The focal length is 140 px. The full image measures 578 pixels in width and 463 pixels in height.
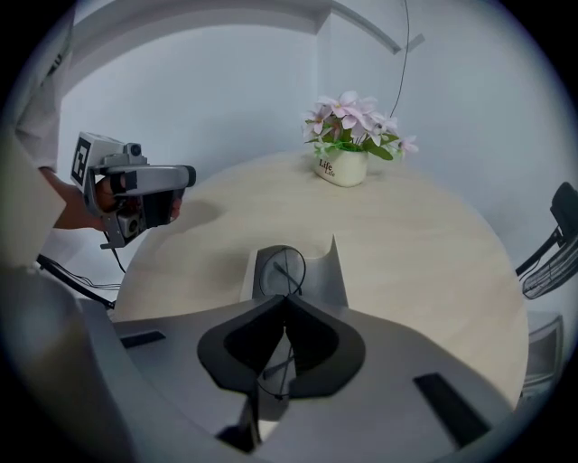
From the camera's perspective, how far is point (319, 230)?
20.9cm

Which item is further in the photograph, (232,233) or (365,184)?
(365,184)

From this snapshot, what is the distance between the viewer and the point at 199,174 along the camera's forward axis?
56.6 cm

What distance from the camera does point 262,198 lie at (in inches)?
10.83

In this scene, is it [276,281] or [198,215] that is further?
[198,215]

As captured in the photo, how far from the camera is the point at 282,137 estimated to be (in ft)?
2.052

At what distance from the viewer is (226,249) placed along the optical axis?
19.5cm

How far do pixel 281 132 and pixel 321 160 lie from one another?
0.478m

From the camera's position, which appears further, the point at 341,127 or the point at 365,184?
the point at 365,184

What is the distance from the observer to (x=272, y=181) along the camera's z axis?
32.1 centimetres

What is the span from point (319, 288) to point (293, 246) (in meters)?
0.069

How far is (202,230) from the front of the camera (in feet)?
0.728

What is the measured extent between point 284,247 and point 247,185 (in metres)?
0.211

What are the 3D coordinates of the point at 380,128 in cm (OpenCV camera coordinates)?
(16.0, -17.7, 18.0)

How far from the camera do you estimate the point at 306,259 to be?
17.1 centimetres

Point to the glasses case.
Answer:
(330,277)

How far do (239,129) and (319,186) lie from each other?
21.32 inches

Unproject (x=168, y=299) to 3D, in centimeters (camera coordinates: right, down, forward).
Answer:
(-16.4, 9.5, 13.8)
